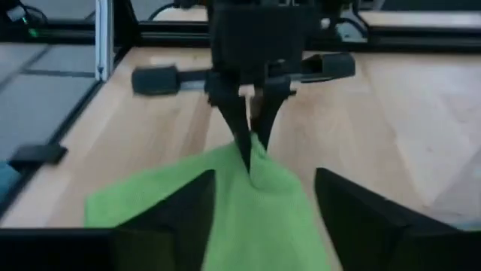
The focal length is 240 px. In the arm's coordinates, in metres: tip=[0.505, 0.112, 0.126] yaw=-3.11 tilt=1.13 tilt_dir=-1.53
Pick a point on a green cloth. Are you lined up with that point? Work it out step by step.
Green cloth: pixel (264, 238)
Going straight down, the gripper lands at: (257, 268)
Offset right in the image ≈ 0.007 m
Offset up in the image ≈ 0.025 m
Image right, in the arm's axes = (cos(yaw), sin(yaw)) = (cos(-3.11), sin(-3.11)) = (-1.000, -0.032)
Image up, in the arm's axes = (-sin(yaw), cos(yaw)) = (0.032, -1.000)
Move = offset right × image right + offset up × image up = 0.007 × (-1.000, -0.032) + 0.025 × (0.032, -1.000) = (-0.006, -0.025) m
Target = tip + move = (0.505, 0.112) + (-0.006, -0.025) = (0.499, 0.087) m
Distance to move = √((-0.006)² + (-0.025)²) = 0.026 m
Lined up (within 0.02 m)? 0.026 ≥ 0.02, so no
